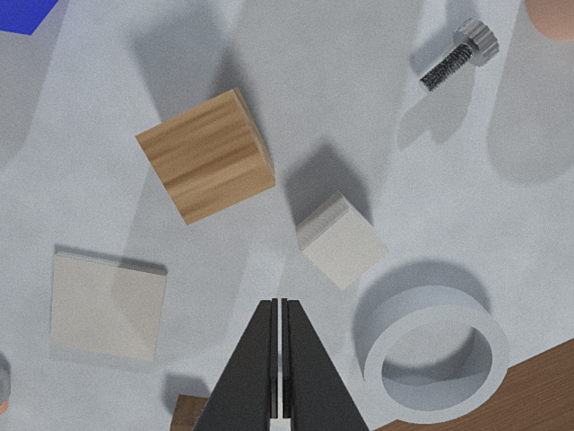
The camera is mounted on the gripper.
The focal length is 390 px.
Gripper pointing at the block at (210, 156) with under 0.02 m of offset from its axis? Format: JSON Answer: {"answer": false}
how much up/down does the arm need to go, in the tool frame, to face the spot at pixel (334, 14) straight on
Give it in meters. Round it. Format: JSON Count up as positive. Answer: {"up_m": 0.10}
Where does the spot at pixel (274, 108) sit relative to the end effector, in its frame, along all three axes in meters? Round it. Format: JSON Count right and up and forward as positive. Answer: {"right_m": 0.00, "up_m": 0.05, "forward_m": 0.13}
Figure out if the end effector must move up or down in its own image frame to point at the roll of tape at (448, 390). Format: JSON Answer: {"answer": "down"}
